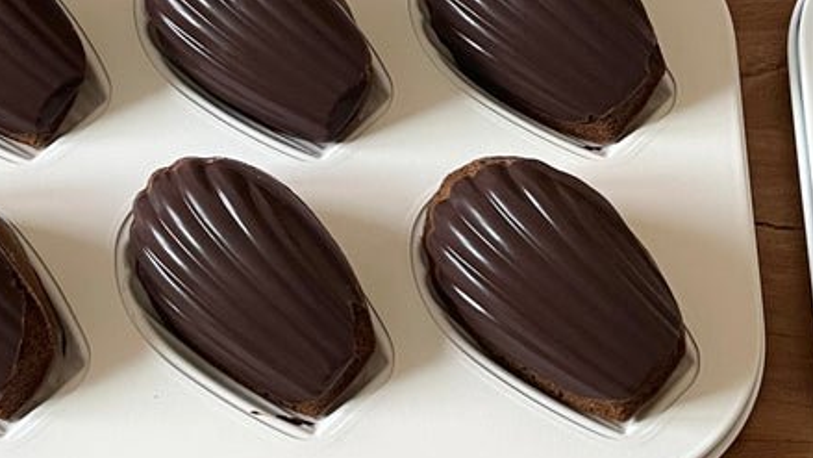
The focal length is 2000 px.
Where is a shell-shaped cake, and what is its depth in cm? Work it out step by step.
Position in the image: (552, 284)
Opposite edges: (445, 180), (658, 390)
Span in the image = √((658 - 445)² + (390 - 180)²) = 299 px
Physical span ≈ 7.0 cm
Distance from the camera = focal length · physical span / span in the image = 2000 · 7.0 / 299 = 46.8 cm
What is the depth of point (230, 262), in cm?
46.8
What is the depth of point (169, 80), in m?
0.512
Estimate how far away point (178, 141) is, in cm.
50.5
